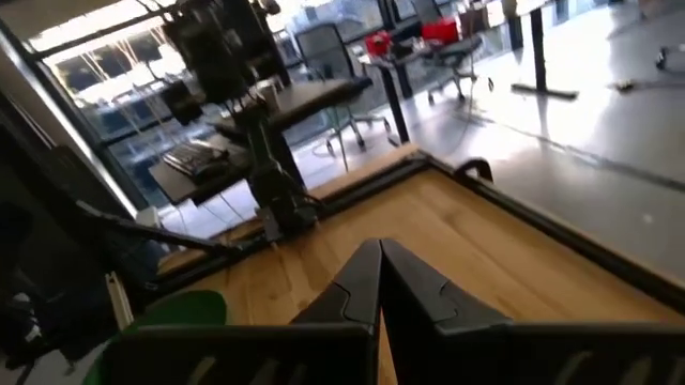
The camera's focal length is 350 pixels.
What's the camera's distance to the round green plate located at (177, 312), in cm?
66.7 cm

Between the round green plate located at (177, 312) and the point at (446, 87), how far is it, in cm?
369.1 cm

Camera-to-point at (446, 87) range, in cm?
379.0 cm

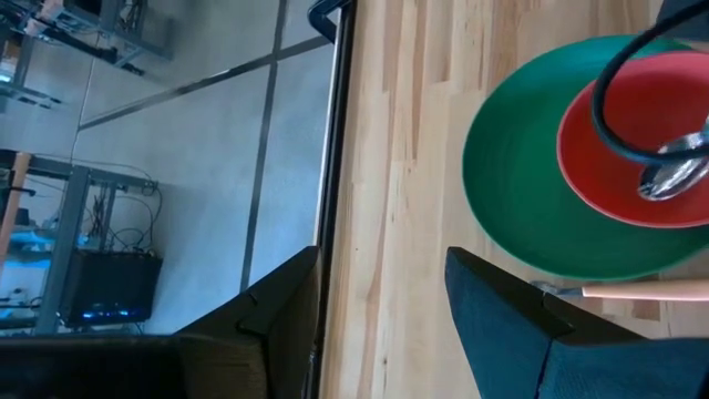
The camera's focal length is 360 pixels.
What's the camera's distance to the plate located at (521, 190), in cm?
41.6 cm

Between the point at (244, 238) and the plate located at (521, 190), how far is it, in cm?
208.7 cm

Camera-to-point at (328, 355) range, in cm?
56.0 cm

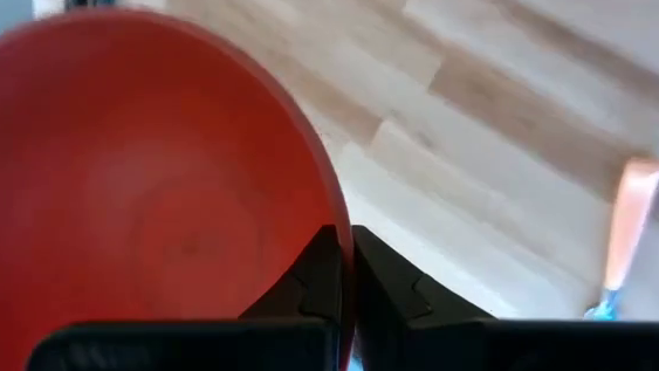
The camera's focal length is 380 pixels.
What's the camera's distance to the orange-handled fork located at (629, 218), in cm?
28.3 cm

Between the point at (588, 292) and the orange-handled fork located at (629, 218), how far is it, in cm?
8.0 cm

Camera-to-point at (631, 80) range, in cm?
24.9 cm

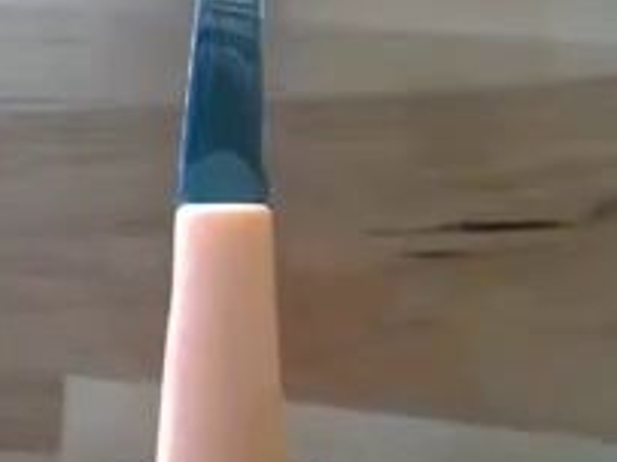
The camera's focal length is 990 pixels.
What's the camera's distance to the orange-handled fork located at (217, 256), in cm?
10.0 cm

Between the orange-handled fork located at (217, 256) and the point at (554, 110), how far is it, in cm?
4.3 cm

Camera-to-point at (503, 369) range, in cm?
11.6 cm

